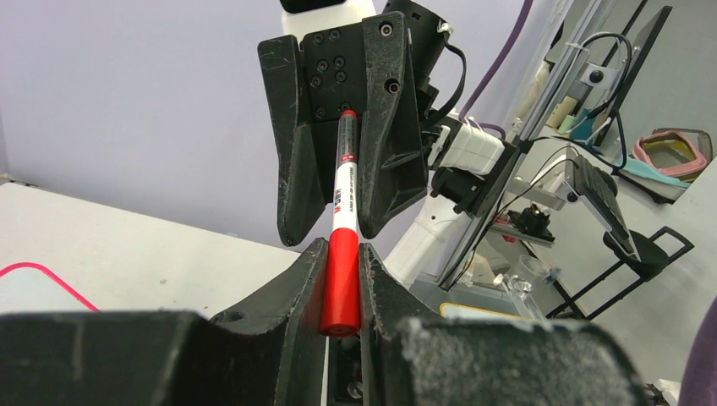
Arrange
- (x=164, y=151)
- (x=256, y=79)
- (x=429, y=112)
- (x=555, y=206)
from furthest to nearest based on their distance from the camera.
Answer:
(x=555, y=206) → (x=164, y=151) → (x=256, y=79) → (x=429, y=112)

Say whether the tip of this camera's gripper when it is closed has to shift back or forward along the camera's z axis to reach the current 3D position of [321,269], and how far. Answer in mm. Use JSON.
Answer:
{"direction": "back", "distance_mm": 33}

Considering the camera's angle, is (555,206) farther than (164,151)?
Yes

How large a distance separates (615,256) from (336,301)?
2.772 m

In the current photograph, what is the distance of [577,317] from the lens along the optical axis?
2382mm

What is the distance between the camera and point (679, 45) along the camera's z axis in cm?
231.2

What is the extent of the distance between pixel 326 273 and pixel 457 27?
2.361 ft

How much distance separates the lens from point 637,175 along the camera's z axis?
2.291m

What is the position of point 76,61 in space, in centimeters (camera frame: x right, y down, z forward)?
(-53.7, -28.0, 69.3)

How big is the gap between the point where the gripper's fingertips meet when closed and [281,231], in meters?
0.030

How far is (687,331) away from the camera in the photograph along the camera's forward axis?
74.96 inches

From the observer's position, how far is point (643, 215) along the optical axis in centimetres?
224.8

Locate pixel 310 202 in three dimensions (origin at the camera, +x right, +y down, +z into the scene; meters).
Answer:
(-0.023, -0.002, 0.182)

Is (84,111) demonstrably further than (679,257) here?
No

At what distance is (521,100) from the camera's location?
0.798 m

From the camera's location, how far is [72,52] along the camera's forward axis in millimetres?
685

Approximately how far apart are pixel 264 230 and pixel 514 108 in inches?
25.00

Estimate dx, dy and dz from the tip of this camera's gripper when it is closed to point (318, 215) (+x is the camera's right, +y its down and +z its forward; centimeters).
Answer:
(-1.5, -1.3, 4.8)

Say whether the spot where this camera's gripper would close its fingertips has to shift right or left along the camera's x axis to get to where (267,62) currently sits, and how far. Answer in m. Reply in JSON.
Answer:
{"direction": "left", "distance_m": 0.044}

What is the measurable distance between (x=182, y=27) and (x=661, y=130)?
2777 millimetres

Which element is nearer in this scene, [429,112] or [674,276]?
[429,112]

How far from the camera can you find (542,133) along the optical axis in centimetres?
83.9

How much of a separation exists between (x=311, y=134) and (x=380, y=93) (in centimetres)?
4.2

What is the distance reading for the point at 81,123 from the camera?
748mm

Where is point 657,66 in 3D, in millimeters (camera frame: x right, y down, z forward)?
(1997, -936, 2397)

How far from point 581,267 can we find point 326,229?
230.9cm

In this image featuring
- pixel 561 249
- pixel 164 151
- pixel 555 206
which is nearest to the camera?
pixel 164 151
